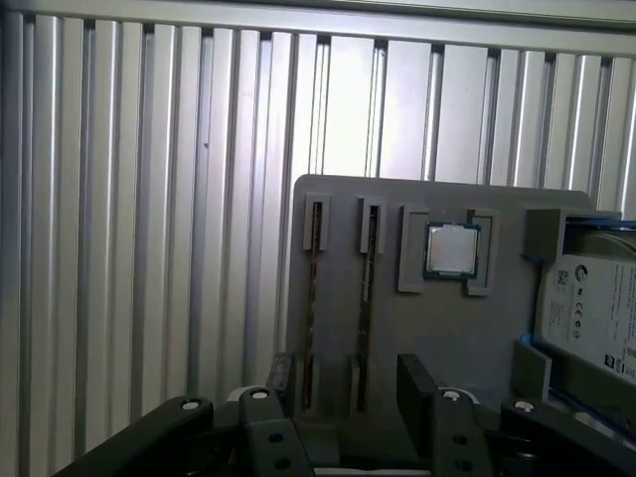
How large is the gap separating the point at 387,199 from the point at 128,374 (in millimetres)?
220

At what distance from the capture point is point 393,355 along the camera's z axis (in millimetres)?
274

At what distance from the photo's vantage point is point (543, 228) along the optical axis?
0.248m

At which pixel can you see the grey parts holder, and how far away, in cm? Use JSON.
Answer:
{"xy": [437, 339], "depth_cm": 27.4}

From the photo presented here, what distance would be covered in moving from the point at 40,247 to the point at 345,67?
246 mm

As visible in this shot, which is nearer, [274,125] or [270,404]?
[270,404]

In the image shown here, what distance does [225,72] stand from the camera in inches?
10.47

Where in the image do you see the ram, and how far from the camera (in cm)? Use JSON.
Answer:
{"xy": [315, 299], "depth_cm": 27.1}

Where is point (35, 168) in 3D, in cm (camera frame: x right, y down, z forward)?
(-19.5, -5.1, 26.8)

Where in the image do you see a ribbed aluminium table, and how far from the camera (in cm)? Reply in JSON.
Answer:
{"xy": [130, 249], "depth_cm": 27.2}

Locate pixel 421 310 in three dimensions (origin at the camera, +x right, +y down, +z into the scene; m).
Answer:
(0.072, 0.047, 0.272)

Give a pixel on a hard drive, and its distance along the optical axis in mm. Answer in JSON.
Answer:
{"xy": [588, 313], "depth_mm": 219}

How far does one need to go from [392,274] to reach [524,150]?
127 millimetres

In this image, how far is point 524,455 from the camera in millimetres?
99

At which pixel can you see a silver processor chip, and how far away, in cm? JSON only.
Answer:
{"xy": [449, 249], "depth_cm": 25.8}

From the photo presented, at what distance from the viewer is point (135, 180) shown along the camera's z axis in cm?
26.9

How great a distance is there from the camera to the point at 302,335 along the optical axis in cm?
27.3

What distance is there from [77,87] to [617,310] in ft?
1.164

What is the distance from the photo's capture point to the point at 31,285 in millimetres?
273

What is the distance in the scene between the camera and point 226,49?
0.870ft

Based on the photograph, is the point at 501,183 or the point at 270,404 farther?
the point at 501,183
